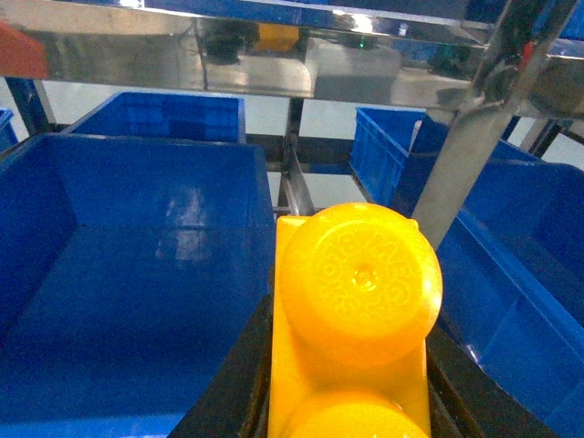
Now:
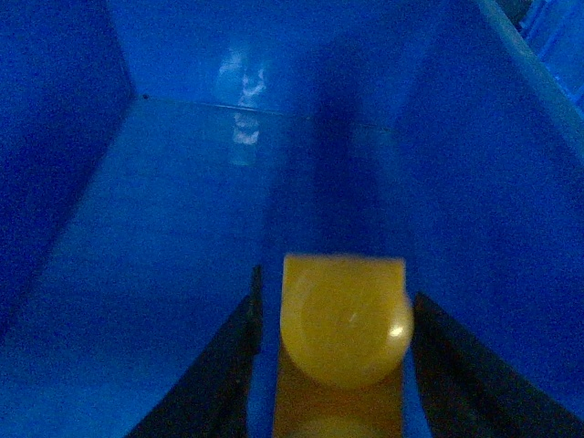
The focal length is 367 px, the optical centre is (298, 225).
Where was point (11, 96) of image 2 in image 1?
[8, 226]
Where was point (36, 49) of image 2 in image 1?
[22, 202]
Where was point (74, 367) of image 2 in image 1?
[32, 371]
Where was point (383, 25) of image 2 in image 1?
[223, 172]
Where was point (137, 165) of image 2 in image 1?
[77, 262]
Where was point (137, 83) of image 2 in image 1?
[79, 214]
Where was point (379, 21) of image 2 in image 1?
[220, 171]
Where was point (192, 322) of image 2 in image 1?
[107, 342]
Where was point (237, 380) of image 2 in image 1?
on the gripper
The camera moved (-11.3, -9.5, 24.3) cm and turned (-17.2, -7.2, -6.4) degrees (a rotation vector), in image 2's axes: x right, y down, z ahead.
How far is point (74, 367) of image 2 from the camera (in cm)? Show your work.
Same point in image 1: (32, 371)
Lens distortion: small
With the camera's turn undone = (32, 371) rotated by (17.2, 7.2, 6.4) degrees = (102, 224)
Parallax in y = 224 - 367 = -143 px
Pixels from centre = 224 - 225 = -1 px
Depth = (focal length × move down - pixels from centre × move ahead) / parallax = (367 × (-9.5) - (-1) × 24.3) / (-143) = (-3486.5 - (-24.3)) / (-143) = -3462.2 / (-143) = 24.2 cm
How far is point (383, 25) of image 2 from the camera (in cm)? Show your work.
Same point in image 1: (223, 172)
Lens distortion: small
With the camera's turn undone = (223, 172) rotated by (17.2, 7.2, 6.4) degrees = (279, 46)
Parallax in x = 279 - 383 = -104 px
Pixels from centre = 279 - 298 = -19 px
Depth = (focal length × move right - pixels from centre × move ahead) / parallax = (367 × (-11.3) - (-19) × 24.3) / (-104) = (-4147.1 - (-461.7)) / (-104) = -3685.4 / (-104) = 35.4 cm
